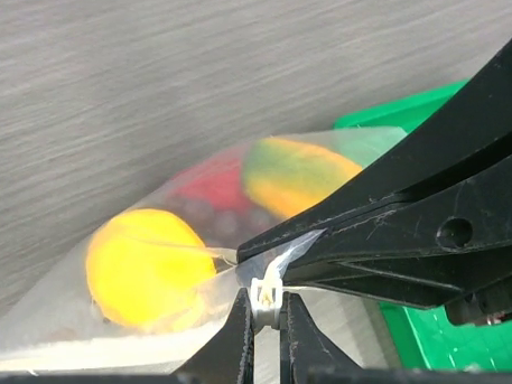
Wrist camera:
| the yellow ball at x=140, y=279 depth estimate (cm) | 23.0 |
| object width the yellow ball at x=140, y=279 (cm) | 6.4 |
